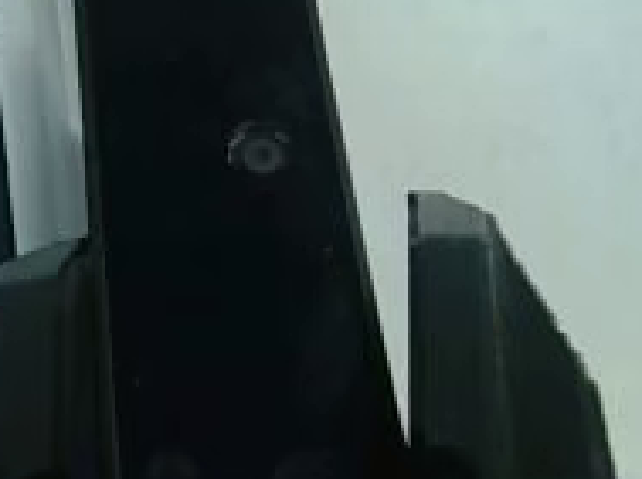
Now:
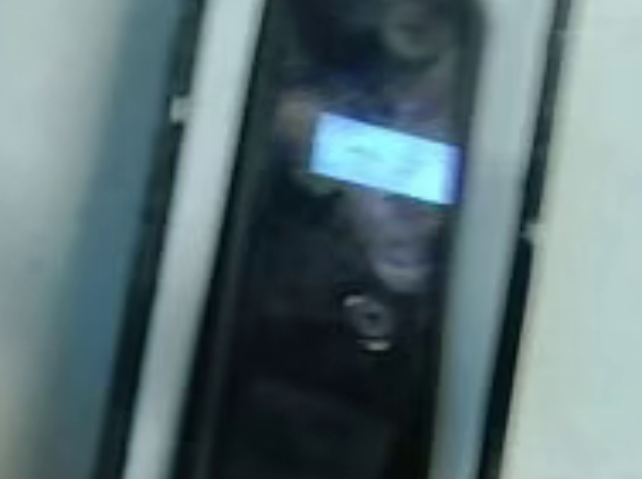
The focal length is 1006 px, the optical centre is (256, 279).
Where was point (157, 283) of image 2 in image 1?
[5, 162]
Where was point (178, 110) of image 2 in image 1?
out of view
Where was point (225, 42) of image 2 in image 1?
out of view
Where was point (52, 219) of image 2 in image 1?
out of view
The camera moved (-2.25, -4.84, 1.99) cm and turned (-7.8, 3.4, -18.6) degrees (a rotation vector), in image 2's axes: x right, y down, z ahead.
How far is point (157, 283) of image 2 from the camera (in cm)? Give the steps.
Same point in image 1: (5, 162)
Lens distortion: small
Corrected for the turn = (5, 162) rotated by (7.8, -3.4, 18.6) degrees = (9, -69)
Shift in y = -69 - 283 = -352 px
Pixels from centre = -69 - 279 = -348 px
Depth = (focal length * move down - pixels from centre * move ahead) / shift = (1006 * (-4.84) - (-348) * 1.99) / (-352) = (-4869.04 - (-692.52)) / (-352) = -4176.52 / (-352) = 11.9 cm
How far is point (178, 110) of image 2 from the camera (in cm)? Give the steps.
Same point in image 1: out of view, so can't triangulate
Depth by eye ~ 11.9 cm
